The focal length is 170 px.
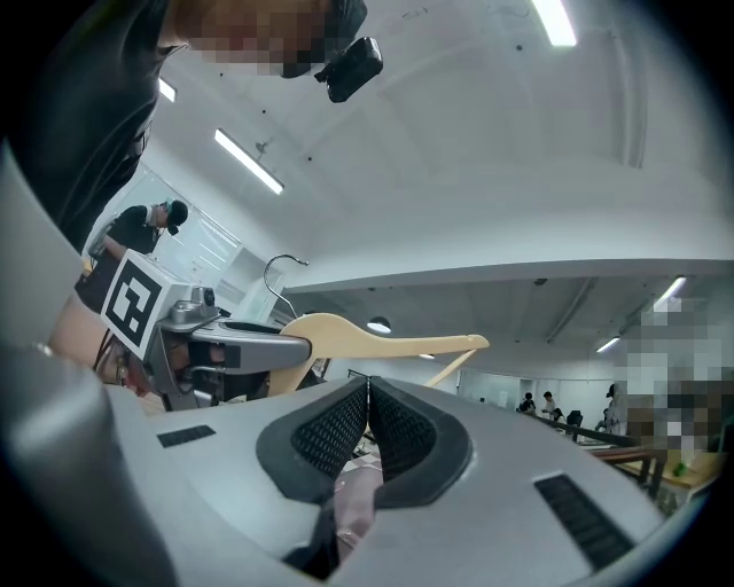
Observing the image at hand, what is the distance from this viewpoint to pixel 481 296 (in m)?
3.64

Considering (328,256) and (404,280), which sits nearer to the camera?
(404,280)

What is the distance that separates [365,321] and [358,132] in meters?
6.07

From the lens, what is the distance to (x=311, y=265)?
312.1 centimetres

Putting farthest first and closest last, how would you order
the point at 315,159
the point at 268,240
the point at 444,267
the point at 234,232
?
the point at 268,240
the point at 234,232
the point at 315,159
the point at 444,267

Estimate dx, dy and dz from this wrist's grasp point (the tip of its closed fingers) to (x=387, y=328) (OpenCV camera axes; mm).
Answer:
(454, 683, 3410)

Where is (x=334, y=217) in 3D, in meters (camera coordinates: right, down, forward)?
(-0.636, -1.552, 3.363)

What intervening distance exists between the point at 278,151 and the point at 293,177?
0.53 meters

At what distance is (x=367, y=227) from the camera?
8.330ft

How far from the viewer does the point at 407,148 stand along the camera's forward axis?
6.221ft

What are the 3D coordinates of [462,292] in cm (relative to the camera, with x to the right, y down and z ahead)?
(228.4, 0.2, 376.2)

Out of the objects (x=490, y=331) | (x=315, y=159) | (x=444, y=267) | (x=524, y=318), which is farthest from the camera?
(x=490, y=331)

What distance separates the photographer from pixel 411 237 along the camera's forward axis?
73.16 inches

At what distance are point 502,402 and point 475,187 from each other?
6.79 meters

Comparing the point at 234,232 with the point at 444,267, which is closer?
the point at 444,267

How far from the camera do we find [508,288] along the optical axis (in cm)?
308.6

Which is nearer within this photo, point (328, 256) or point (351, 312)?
point (328, 256)

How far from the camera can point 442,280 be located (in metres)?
1.52

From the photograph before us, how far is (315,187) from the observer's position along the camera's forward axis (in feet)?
9.32

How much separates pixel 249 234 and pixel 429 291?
415.5 centimetres

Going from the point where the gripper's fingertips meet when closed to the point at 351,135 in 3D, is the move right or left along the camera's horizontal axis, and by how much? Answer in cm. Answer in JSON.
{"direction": "left", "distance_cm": 18.6}

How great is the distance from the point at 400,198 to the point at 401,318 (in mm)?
4312

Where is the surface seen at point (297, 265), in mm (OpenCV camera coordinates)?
(-1444, -586, 3539)

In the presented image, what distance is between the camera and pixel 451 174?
77.66 inches

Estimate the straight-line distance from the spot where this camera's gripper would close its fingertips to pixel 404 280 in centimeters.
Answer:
168.9

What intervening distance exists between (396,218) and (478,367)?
5394 mm

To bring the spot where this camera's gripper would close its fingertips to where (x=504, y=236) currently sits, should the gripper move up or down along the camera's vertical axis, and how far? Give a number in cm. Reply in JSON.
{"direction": "up", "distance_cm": 52.1}
